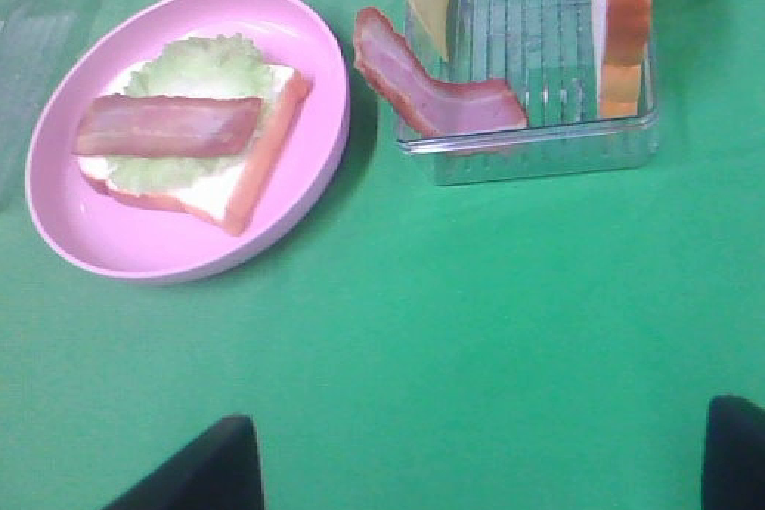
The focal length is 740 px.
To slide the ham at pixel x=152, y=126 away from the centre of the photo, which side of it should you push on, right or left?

right

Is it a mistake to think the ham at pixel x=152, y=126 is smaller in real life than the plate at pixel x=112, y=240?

no

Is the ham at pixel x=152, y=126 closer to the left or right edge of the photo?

left

